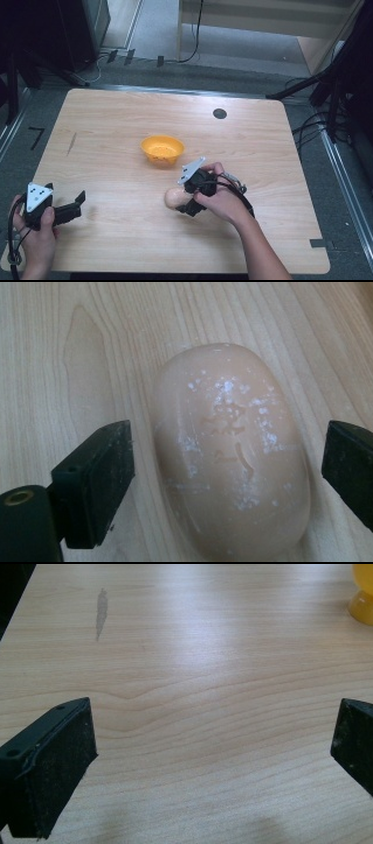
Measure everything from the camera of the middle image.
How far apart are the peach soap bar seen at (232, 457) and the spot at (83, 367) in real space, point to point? Around 3.6 inches
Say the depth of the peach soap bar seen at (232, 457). Around 3.5 inches
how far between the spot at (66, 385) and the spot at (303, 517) Around 4.8 inches
